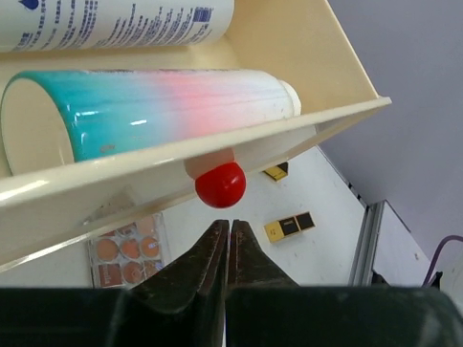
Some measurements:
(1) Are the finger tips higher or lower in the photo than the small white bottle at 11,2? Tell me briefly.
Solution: The finger tips are lower in the photo.
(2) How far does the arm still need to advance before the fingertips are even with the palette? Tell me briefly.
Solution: Around 7.3 centimeters forward.
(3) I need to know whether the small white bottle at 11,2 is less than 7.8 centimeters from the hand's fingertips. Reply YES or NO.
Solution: NO
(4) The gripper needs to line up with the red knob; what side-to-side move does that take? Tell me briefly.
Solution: Probably 0.3 centimeters to the left.
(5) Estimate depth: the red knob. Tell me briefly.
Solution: Close to 13.5 centimeters.
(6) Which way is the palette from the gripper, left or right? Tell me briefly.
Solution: Going by the photo, left.
